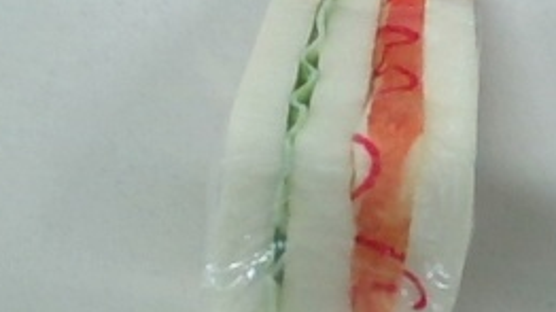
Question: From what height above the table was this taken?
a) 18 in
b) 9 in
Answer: b)

